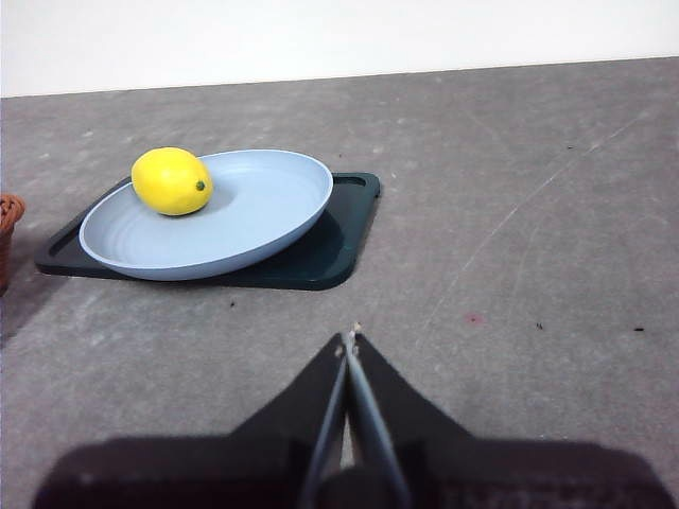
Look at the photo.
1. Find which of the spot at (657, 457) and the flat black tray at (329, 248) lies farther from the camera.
It would be the flat black tray at (329, 248).
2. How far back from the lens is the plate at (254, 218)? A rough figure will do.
Somewhere near 395mm.
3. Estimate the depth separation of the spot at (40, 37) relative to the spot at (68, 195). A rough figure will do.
It's 283mm deeper.
